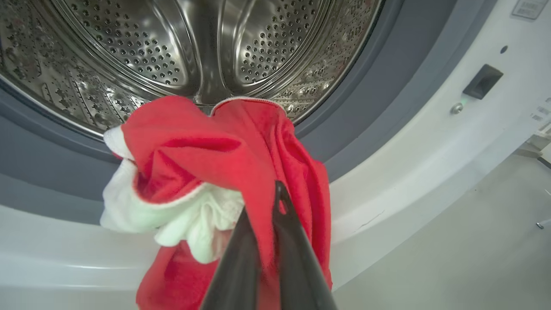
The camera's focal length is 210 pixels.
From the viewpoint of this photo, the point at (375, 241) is 22.8 centimeters away.
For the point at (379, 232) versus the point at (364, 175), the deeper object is the point at (379, 232).
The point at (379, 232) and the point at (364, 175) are 8.2 centimeters apart.
